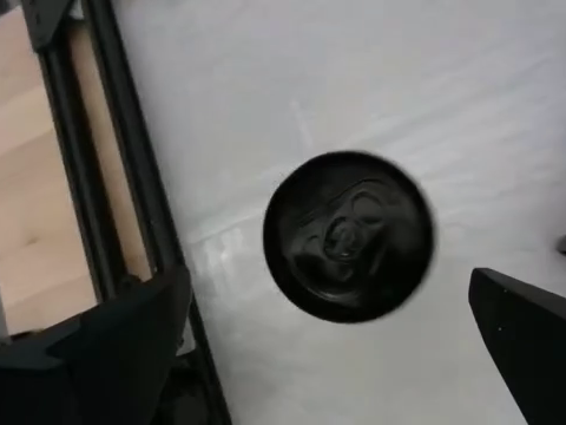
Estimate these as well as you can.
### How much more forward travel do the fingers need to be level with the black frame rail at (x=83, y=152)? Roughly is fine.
Around 23 cm to go.

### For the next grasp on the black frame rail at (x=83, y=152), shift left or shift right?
It's left for the black frame rail at (x=83, y=152).

